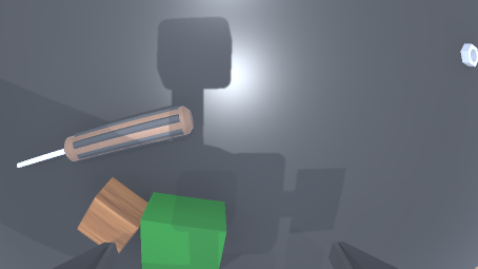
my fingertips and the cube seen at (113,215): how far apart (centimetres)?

Roughly 6.5 cm

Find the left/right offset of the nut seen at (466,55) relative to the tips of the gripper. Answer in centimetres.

Right by 18.6 cm

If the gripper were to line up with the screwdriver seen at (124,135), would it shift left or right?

Left

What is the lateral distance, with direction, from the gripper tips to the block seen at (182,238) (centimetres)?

Left by 2.2 cm

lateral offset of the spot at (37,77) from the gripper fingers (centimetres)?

Left by 11.8 cm

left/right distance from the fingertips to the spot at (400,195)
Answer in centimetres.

Right by 13.7 cm

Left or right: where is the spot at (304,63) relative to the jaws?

Right

